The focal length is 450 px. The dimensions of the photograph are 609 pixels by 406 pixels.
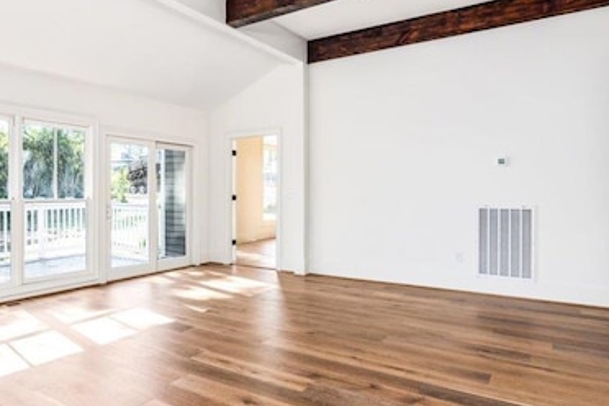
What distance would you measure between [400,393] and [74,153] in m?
4.44

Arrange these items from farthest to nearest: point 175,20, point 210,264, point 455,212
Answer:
point 210,264, point 455,212, point 175,20

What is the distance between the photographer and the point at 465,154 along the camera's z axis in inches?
211

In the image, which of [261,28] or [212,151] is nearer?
[261,28]

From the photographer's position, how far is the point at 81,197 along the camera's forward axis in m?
5.15

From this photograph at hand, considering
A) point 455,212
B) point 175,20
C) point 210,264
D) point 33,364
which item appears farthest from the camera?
point 210,264

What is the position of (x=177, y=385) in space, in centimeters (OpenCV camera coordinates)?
(-75, 106, 255)

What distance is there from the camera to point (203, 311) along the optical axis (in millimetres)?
4155

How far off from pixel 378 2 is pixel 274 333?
3619 millimetres

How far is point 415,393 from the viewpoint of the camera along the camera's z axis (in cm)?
265

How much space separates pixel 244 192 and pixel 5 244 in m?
5.98

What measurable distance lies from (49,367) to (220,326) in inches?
53.8

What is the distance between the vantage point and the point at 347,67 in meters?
6.05

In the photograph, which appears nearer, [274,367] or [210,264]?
[274,367]

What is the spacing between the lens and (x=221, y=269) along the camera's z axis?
21.6 feet

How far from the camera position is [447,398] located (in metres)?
2.61

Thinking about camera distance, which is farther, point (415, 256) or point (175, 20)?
point (415, 256)

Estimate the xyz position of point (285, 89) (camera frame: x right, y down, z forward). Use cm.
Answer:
(-31, -162, 642)

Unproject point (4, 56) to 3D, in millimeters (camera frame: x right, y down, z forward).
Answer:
(-2969, -1449, 4026)

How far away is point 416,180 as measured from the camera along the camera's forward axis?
18.5 feet

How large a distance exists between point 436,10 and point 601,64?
1.68 meters

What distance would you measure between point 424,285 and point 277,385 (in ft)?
10.9

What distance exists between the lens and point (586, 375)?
10.0ft
